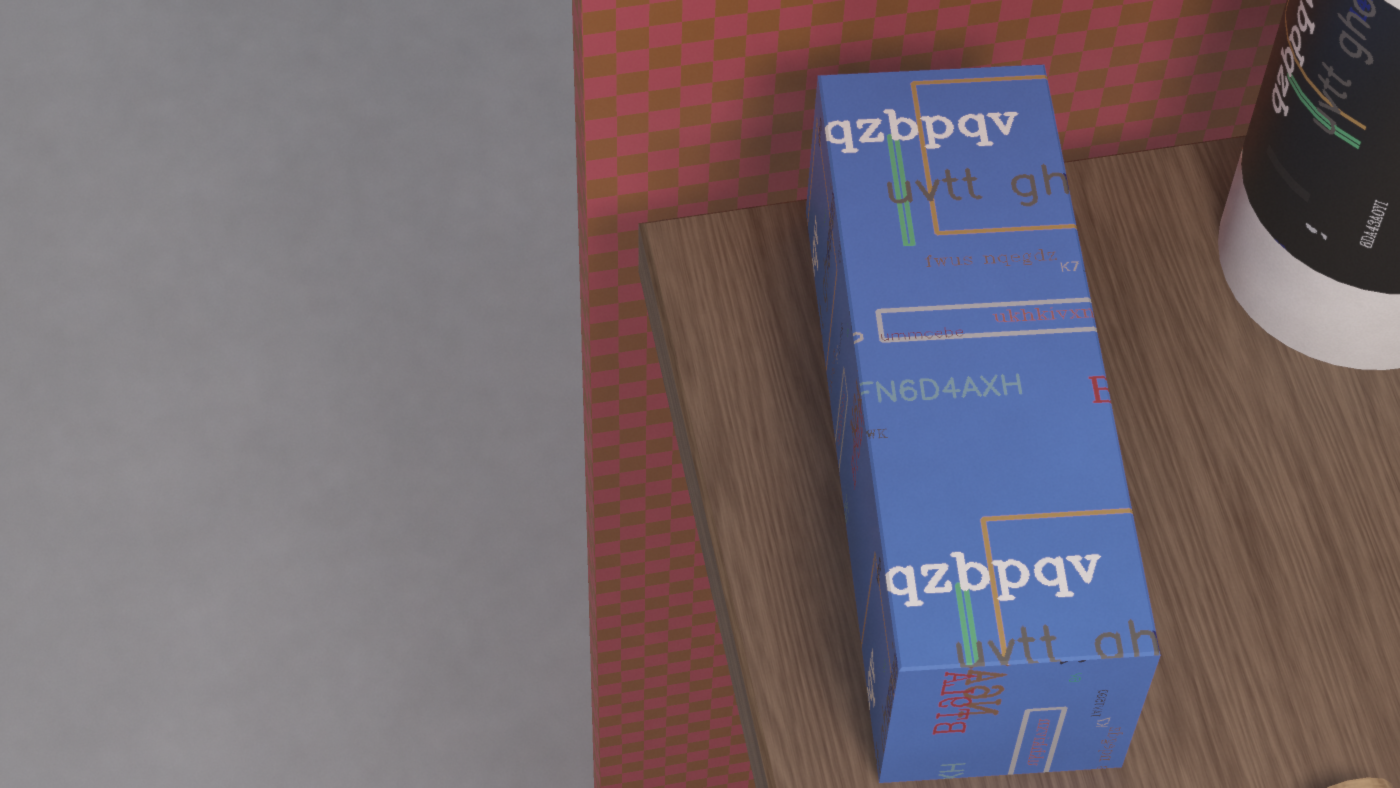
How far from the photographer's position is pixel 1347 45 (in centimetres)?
73.7

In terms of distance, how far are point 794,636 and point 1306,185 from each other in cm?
19.9

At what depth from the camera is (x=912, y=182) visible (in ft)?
2.582

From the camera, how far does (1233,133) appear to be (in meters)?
0.964

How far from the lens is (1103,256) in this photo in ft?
2.819

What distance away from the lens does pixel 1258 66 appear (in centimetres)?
93.4

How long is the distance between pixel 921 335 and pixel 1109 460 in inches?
2.52

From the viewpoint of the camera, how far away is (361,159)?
1904mm

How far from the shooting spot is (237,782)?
163.8 cm

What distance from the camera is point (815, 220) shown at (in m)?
0.839

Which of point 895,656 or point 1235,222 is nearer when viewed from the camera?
point 895,656

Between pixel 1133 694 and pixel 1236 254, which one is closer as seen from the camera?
pixel 1133 694

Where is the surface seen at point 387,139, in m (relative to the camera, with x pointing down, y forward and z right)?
(-0.180, 1.914, -0.222)

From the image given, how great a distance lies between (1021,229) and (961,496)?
0.093m

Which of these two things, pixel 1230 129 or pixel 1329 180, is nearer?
pixel 1329 180

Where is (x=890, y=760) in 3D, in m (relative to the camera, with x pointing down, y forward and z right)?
(0.101, 0.744, 0.052)

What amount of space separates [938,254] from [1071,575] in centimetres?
10.9

